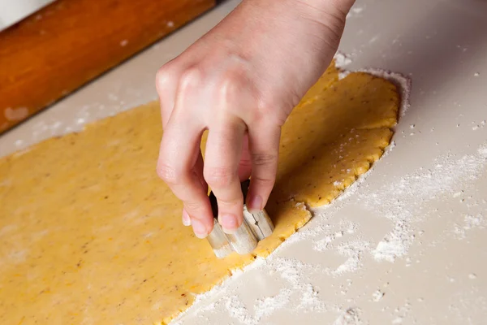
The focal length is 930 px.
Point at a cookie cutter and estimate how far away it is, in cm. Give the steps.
Location: (243, 232)
Endpoints: (213, 248), (265, 211)
Size in the image = sqrt((265 - 213)^2 + (248 - 211)^2) = 64 px
Real size ≈ 4.1 cm
Depth = focal length * real size / size in the image = 930 * 4.1 / 64 = 59.6 cm
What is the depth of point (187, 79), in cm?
53.4
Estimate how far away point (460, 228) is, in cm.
55.2
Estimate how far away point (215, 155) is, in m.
0.526
